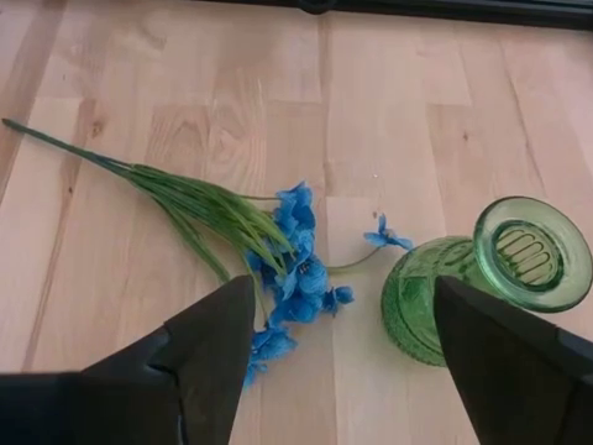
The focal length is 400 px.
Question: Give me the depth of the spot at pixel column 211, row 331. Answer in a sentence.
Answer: It's roughly 72 millimetres from the lens.

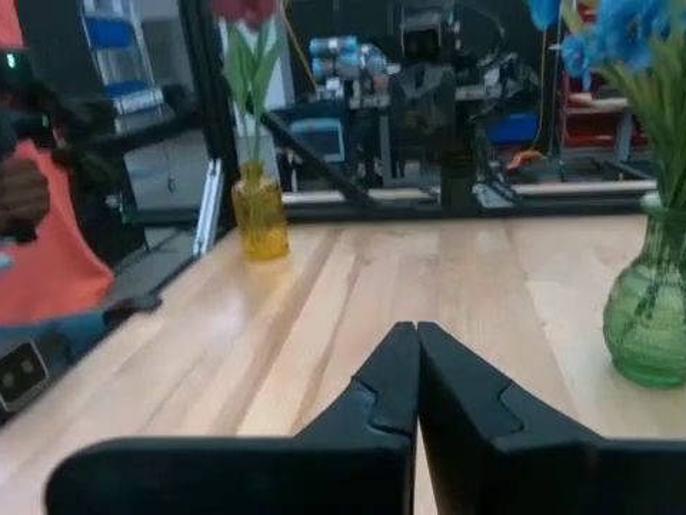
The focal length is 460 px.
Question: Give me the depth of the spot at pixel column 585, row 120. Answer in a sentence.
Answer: It's roughly 3752 millimetres from the lens.

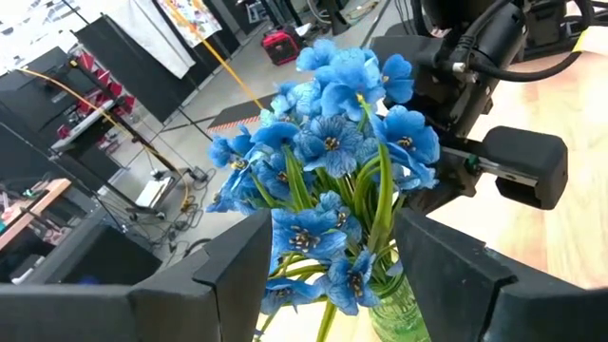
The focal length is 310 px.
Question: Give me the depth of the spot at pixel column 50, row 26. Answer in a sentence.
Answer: It's roughly 4399 millimetres from the lens.

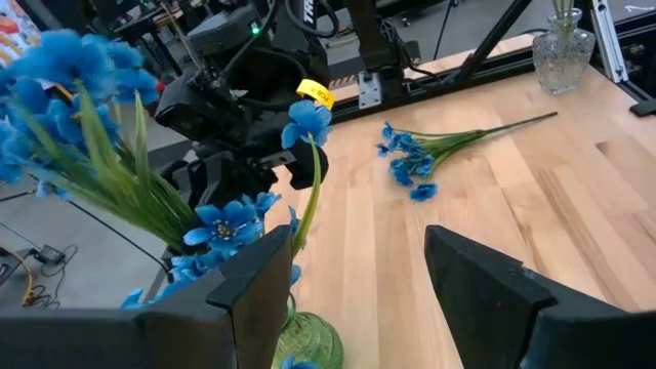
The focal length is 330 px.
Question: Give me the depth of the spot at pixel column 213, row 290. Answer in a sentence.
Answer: It's roughly 65 millimetres from the lens.

